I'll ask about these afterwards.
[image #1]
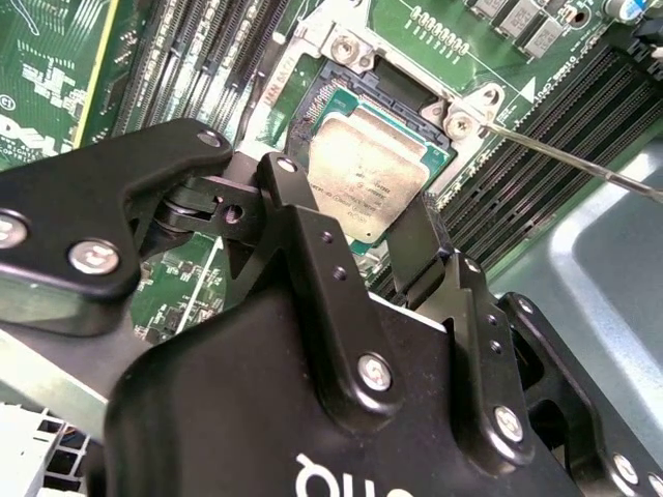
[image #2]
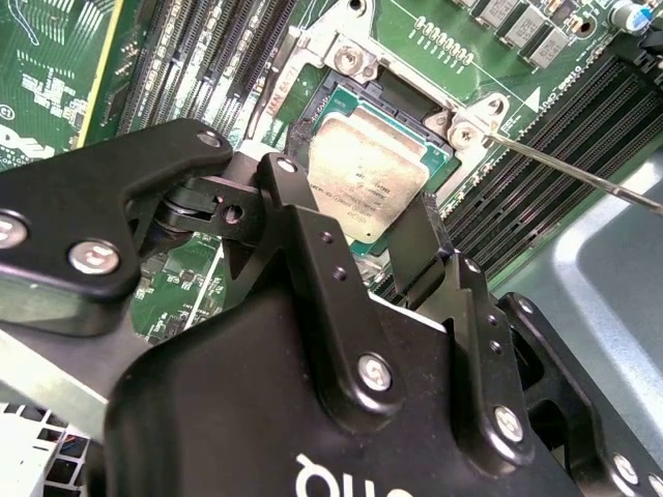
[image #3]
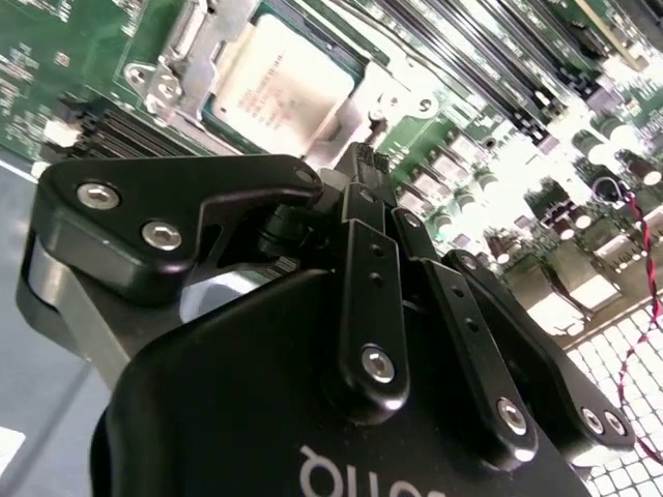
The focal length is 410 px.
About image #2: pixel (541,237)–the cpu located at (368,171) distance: 8.4 centimeters
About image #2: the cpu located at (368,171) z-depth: 14.2 centimeters
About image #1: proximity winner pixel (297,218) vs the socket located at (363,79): Pixel (297,218)
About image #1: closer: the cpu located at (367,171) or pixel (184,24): Pixel (184,24)
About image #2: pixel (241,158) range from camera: 12.1 centimeters
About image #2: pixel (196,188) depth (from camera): 10.2 centimeters
